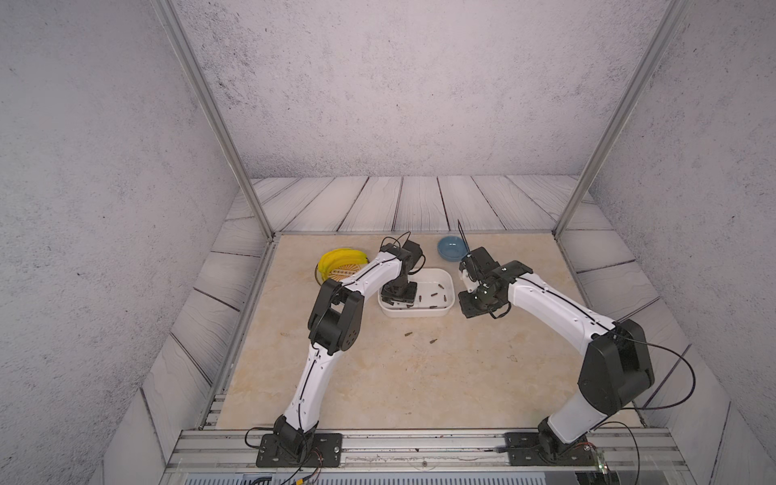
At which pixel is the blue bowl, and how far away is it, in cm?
(449, 248), 116.5 cm
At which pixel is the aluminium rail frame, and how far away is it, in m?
(385, 456), 0.741 m
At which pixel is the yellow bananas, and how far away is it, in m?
(331, 259), 1.078 m
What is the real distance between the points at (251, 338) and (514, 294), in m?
0.795
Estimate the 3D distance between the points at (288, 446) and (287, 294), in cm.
51.0
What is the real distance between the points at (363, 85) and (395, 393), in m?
0.862
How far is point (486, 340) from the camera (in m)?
0.944
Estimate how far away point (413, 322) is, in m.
0.979
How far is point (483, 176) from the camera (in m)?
1.082
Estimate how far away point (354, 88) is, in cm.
86.4
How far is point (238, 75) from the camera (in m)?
0.832
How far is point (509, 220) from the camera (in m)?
1.234
